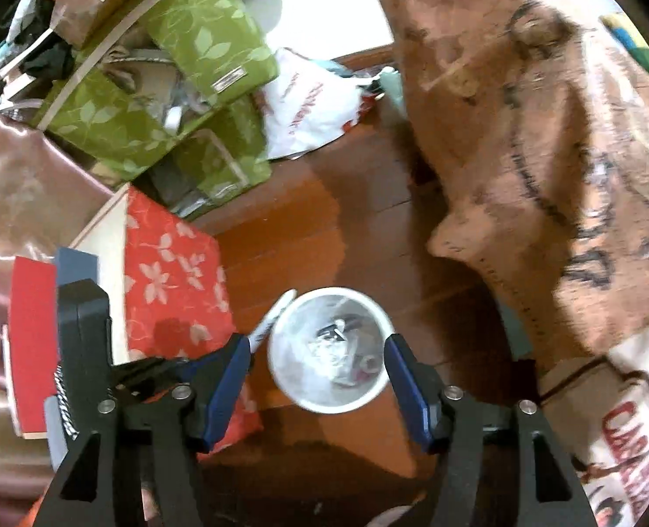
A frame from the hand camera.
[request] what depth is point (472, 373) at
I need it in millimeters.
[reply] 445 millimeters
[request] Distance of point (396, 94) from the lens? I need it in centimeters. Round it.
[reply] 54 centimeters
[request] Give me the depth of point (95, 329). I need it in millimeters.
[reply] 80 millimeters
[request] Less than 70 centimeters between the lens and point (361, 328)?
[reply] yes
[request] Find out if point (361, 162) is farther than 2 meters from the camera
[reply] no
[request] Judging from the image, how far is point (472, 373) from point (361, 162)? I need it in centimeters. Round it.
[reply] 56 centimeters
